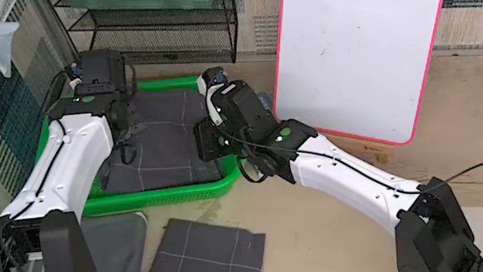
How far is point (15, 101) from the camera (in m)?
1.03
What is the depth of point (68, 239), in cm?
46.5
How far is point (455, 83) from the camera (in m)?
1.19
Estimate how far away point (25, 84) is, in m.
1.07
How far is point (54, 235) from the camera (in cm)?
46.5
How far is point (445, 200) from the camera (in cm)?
64.8
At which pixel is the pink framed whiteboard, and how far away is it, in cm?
(380, 41), 95.4 cm
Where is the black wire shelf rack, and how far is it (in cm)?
(176, 6), 95.3 cm
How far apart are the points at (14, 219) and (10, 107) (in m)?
0.62
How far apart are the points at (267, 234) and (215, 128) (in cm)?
22.9
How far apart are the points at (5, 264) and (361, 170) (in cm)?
40.6
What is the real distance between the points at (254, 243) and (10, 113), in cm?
53.7
